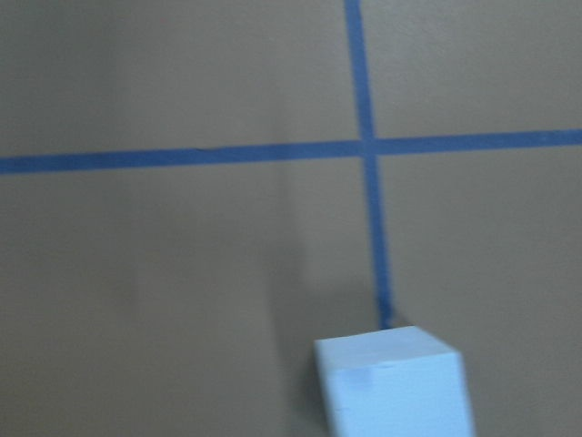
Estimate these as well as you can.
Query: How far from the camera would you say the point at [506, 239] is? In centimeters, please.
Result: The depth is 25.0 centimeters.
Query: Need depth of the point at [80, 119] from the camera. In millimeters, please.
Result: Around 248 millimeters.
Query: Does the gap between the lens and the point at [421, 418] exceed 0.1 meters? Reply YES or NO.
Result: YES.
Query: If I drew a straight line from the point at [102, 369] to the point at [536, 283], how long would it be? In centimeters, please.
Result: About 26.1 centimeters apart.
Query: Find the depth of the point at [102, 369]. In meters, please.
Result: 0.244 meters.
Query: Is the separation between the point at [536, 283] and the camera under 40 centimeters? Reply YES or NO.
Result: YES.
